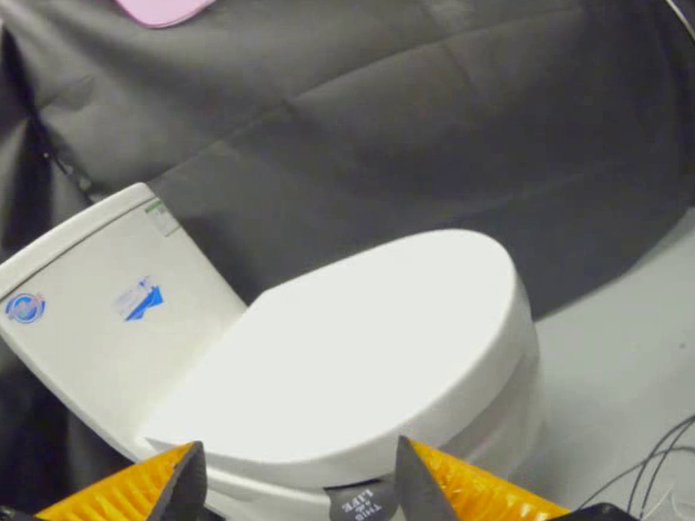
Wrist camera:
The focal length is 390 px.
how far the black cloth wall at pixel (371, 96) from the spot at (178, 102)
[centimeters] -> About 32.8 cm
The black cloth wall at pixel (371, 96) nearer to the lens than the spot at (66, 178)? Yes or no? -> Yes
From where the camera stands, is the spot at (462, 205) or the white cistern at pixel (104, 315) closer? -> The white cistern at pixel (104, 315)
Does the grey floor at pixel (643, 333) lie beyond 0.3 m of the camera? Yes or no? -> Yes
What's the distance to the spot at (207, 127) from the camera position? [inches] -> About 23.4 in
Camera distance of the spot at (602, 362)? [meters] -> About 0.439 m
